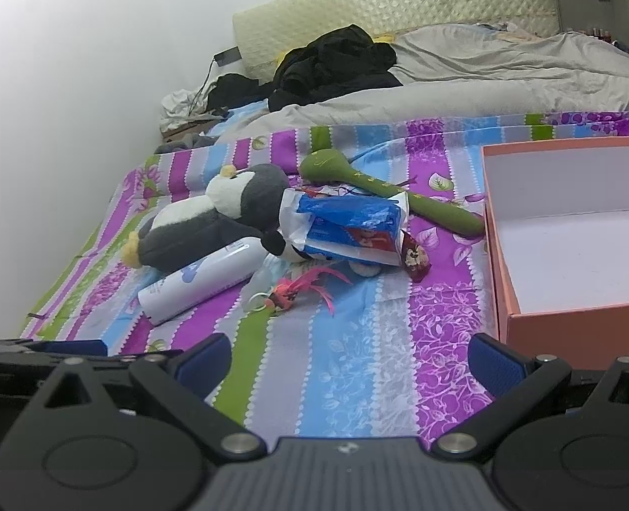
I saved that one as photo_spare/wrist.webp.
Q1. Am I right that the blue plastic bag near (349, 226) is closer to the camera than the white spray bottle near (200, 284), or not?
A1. Yes.

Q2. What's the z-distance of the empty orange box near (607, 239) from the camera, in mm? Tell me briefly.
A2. Looks like 367 millimetres.

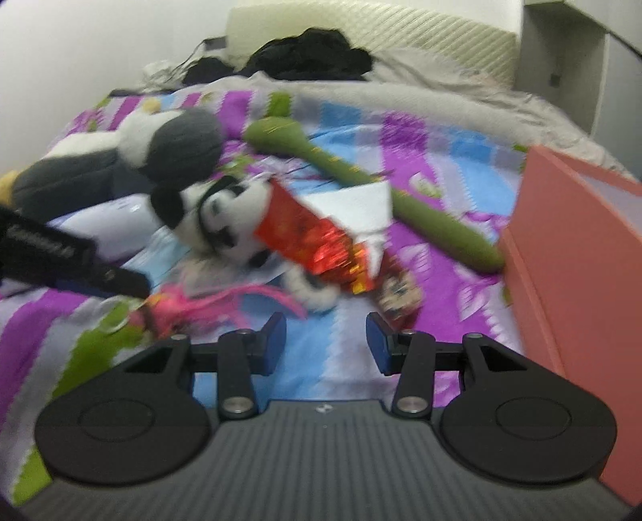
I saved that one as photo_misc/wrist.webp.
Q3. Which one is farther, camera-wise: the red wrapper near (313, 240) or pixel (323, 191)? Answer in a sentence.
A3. Pixel (323, 191) is further.

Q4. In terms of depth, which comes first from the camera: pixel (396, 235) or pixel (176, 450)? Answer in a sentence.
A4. Pretty sure it's pixel (176, 450).

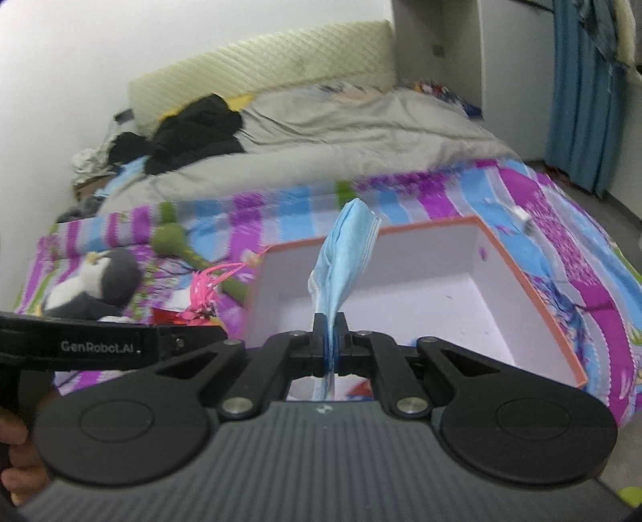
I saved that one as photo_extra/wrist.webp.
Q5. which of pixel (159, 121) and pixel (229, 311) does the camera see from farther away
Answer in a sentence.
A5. Pixel (159, 121) is farther.

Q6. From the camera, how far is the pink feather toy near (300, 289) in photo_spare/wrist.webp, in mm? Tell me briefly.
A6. 460 millimetres.

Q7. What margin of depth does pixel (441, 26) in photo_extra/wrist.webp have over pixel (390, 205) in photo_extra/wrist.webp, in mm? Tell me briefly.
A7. Roughly 874 millimetres.

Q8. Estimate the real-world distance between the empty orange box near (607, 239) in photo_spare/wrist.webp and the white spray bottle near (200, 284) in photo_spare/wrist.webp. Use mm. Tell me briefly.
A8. Around 569 millimetres, point to point.

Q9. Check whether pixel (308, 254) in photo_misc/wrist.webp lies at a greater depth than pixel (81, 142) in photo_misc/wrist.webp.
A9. No.

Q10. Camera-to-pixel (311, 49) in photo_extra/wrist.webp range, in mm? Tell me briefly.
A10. 1571 millimetres from the camera.

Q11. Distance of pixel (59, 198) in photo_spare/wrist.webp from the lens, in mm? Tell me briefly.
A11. Somewhere near 1199 millimetres.

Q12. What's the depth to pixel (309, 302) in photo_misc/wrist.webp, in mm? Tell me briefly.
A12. Somewhere near 193 millimetres.

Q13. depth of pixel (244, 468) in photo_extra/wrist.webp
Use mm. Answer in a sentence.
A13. It's 39 millimetres away.

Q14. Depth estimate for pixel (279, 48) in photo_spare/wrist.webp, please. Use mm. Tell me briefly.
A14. Estimated at 1842 millimetres.

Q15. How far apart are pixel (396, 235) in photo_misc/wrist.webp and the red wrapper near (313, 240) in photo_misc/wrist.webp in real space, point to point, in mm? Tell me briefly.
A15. About 99 millimetres.

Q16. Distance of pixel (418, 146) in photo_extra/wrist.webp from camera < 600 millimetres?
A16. No.

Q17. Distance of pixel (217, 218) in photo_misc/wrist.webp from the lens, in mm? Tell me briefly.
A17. 184 millimetres or so.

